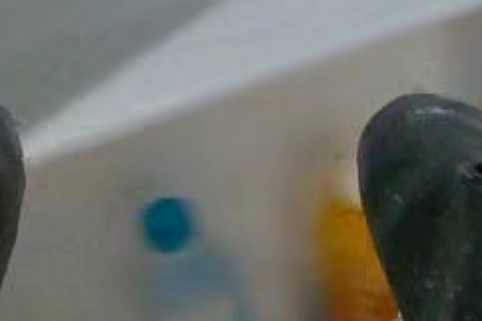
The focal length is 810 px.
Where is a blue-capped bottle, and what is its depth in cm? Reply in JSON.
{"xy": [204, 318], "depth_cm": 47.8}
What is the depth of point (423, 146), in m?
0.09
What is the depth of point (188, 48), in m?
0.35
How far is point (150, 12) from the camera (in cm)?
36.6
